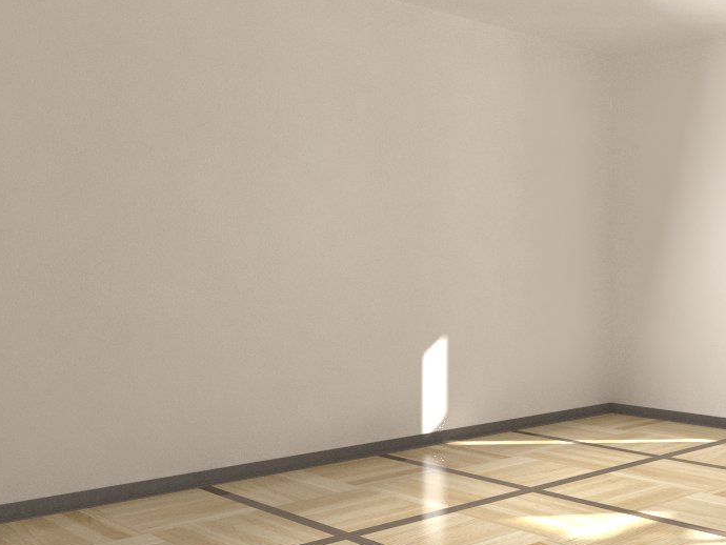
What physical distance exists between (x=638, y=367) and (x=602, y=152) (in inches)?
54.7

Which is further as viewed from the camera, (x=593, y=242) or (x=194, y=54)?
(x=593, y=242)

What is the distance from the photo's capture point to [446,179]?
4.99 metres

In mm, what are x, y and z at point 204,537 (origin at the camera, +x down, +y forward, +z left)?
(918, 3284, 548)

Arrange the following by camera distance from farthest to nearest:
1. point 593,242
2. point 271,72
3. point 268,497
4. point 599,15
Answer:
point 593,242 > point 599,15 > point 271,72 > point 268,497

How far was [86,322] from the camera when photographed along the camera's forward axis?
3.71 m

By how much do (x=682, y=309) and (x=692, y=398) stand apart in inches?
20.9

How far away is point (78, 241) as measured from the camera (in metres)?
3.69

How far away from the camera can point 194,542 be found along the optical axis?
322 cm

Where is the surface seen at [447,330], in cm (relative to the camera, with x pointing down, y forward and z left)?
(31, 501, -46)

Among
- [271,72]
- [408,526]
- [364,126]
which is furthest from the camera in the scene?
[364,126]

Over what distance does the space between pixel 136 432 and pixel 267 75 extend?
1670 millimetres

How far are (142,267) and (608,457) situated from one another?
2.41 meters

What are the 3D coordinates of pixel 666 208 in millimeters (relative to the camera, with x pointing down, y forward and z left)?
(-391, 5652, -1867)

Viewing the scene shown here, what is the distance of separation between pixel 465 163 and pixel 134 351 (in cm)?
215

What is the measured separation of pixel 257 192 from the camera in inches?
166

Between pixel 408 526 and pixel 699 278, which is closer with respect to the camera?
pixel 408 526

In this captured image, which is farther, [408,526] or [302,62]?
[302,62]

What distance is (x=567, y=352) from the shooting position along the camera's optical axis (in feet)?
18.6

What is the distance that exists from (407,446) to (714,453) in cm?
155

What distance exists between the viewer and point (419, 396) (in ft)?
16.0

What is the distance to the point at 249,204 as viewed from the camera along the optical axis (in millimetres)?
4193

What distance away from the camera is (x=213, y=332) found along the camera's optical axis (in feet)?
13.4
